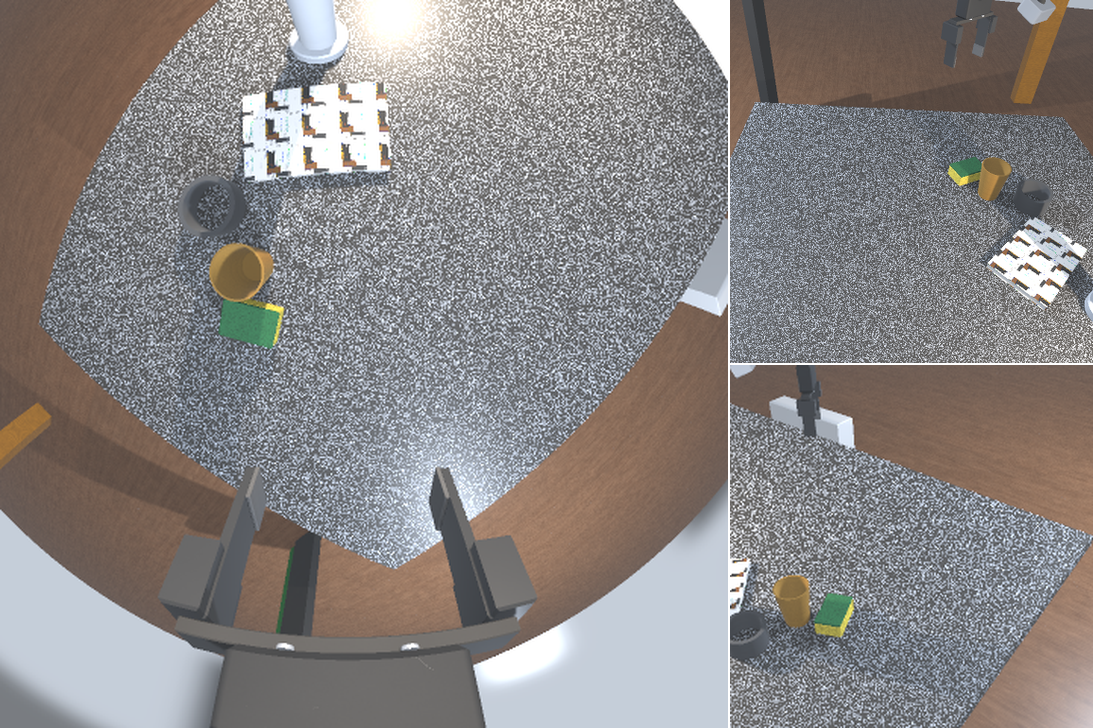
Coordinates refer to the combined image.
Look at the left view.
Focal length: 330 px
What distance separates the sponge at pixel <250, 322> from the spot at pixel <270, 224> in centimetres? Roughly 14.9 centimeters.
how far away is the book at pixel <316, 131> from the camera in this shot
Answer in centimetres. I'd estimate 37.8 centimeters.
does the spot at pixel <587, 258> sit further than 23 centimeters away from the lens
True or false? True.
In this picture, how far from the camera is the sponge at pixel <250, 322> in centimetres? Approximately 46.1 centimeters.
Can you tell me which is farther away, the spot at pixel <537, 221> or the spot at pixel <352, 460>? It's the spot at pixel <352, 460>.
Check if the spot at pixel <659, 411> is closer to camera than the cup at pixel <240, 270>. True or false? False.
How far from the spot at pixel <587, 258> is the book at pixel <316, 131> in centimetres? Roughly 49.3 centimeters in a straight line.
